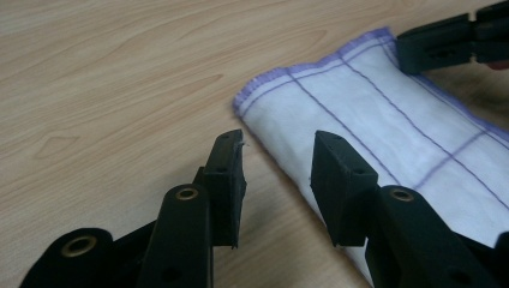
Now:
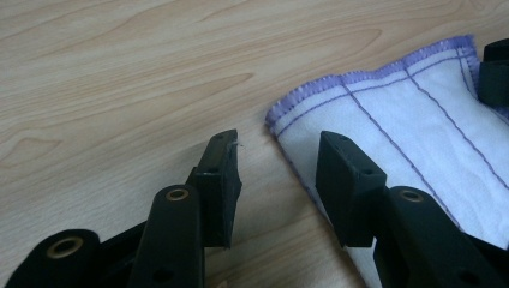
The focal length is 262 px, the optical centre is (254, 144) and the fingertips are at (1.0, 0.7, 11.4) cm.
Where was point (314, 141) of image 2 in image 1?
[269, 115]
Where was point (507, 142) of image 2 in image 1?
[424, 102]
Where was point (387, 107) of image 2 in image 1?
[325, 87]
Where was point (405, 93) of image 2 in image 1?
[341, 75]
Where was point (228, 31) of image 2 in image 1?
[201, 45]
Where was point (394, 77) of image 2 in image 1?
[332, 64]
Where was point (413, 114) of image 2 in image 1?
[346, 89]
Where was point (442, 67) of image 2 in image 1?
[370, 52]
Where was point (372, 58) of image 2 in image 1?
[319, 53]
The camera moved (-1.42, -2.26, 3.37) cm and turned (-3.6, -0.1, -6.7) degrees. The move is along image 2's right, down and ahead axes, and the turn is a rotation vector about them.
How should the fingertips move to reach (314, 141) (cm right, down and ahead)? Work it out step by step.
Match in image 1: (269, 115)
Lens distortion: small
Corrected for the turn = (269, 115) rotated by (3.6, 0.1, 6.7) degrees = (274, 100)
Shift in y = 100 − 141 = -41 px
Pixels from centre = 100 − 144 = -44 px
Depth = (focal length × move down − pixels from centre × move ahead) / shift = (262 × (-2.26) − (-44) × 3.37) / (-41) = (-592.12 − (-148.28)) / (-41) = -443.84 / (-41) = 10.8 cm
Right of the camera = (x − centre x) × depth / focal length = (314 − 254) × 10.8 / 262 = 2.5 cm
Down from the camera = (y − centre y) × depth / focal length = (141 − 144) × 10.8 / 262 = -0.1 cm
Offset = (right, down, depth) − fingertips = (2.5, -0.1, 10.8) − (1.0, 0.7, 11.4) = (1.5, -0.8, -0.6) cm
Is that point where the fingertips would close? maybe
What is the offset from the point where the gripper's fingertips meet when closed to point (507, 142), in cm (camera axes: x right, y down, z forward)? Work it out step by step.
Match in image 1: (424, 102)
Lens distortion: small
Corrected for the turn = (424, 102) rotated by (3.6, 0.1, 6.7) degrees = (431, 105)
Shift in x = 431 − 507 = -76 px
Pixels from centre = 431 − 254 = 177 px
Depth = (focal length × move right − pixels from centre × move ahead) / shift = (262 × (-1.42) − 177 × 3.37) / (-76) = (-372.04 − 596.49) / (-76) = -968.53 / (-76) = 12.7 cm
Right of the camera = (x − centre x) × depth / focal length = (507 − 254) × 12.7 / 262 = 12.3 cm
Down from the camera = (y − centre y) × depth / focal length = (142 − 144) × 12.7 / 262 = -0.1 cm
Offset = (right, down, depth) − fingertips = (12.3, -0.1, 12.7) − (1.0, 0.7, 11.4) = (11.3, -0.8, 1.3) cm
Is that point where the fingertips would close? no
